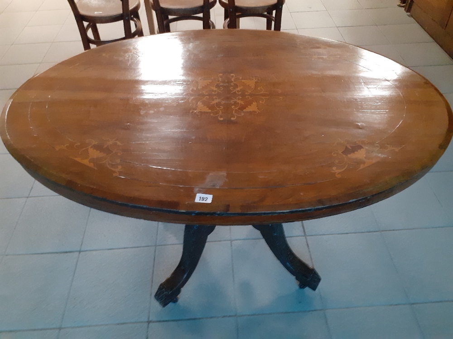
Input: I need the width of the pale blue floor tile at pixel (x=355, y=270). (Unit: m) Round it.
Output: 0.4
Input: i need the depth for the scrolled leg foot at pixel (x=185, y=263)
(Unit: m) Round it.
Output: 1.7
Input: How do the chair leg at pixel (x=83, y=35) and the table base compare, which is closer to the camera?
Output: table base
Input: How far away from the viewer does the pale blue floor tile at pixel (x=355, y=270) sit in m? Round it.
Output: 1.8
